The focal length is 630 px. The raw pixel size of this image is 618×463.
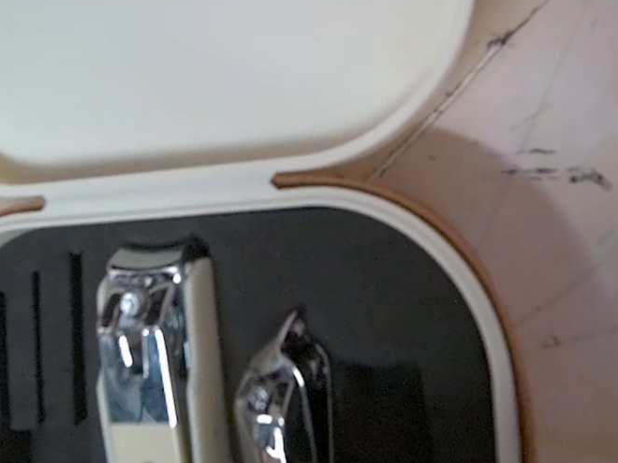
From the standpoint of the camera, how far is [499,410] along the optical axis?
100 millimetres

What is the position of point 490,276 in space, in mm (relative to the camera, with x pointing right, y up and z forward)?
(30, -6, 106)

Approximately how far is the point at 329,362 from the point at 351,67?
46 mm

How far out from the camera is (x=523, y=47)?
10.3 centimetres

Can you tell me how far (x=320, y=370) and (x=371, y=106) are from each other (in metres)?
0.042

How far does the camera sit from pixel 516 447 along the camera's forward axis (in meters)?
0.101

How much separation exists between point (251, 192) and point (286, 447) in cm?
3.9

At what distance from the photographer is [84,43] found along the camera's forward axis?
11.7cm

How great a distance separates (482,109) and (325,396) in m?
0.051

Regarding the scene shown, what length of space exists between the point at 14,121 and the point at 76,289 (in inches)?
1.38

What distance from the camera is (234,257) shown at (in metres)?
0.107

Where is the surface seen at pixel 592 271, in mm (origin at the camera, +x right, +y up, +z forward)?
(45, -5, 103)

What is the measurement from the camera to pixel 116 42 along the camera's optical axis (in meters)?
0.116

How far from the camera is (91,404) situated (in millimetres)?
116

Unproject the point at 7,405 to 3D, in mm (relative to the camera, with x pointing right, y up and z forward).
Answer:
(-58, -31, 122)

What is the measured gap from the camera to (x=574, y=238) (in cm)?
10.3

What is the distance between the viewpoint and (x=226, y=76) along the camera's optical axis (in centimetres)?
11.1

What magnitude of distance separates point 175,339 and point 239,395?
0.014 meters
